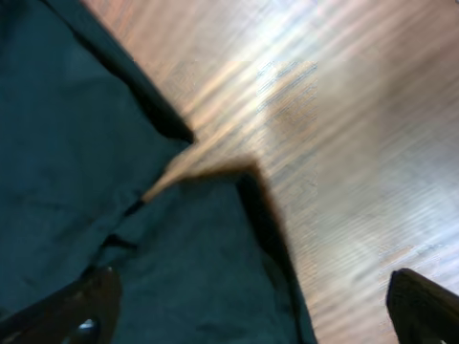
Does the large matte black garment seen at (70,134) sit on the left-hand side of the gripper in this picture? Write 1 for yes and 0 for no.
1
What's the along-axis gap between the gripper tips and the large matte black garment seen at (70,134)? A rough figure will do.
15 cm
